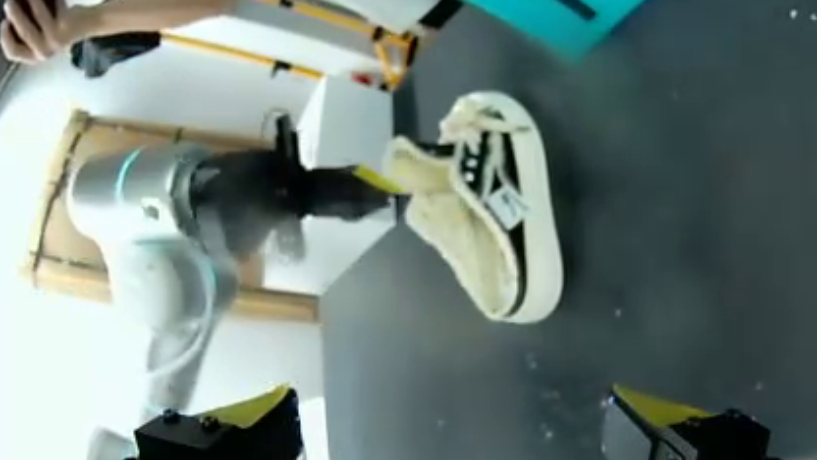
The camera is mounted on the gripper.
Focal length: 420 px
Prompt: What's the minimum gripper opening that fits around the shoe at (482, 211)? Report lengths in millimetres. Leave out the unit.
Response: 127

